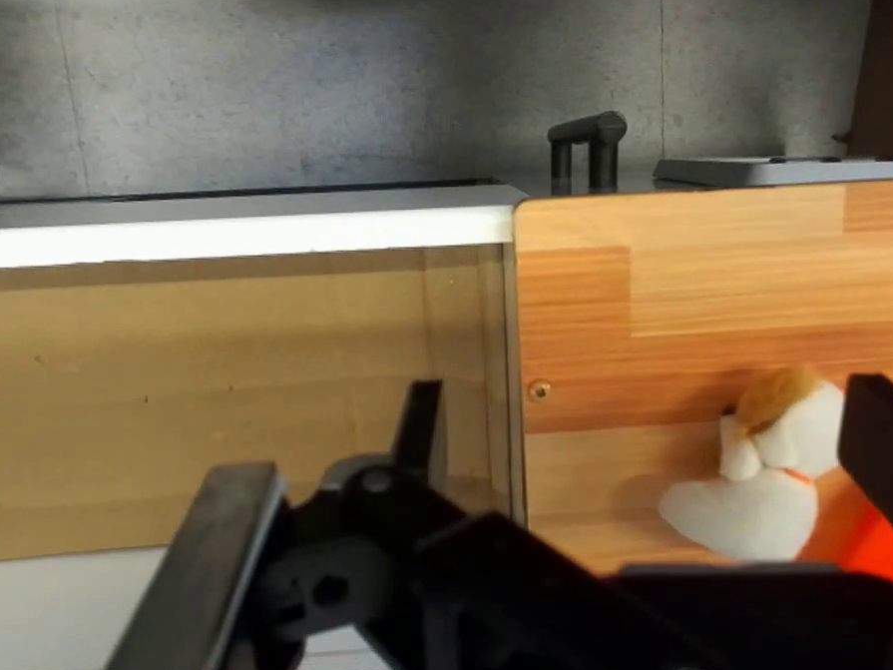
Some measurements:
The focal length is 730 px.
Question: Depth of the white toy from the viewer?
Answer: 0.237 m, roughly.

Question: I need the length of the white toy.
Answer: around 0.067 m

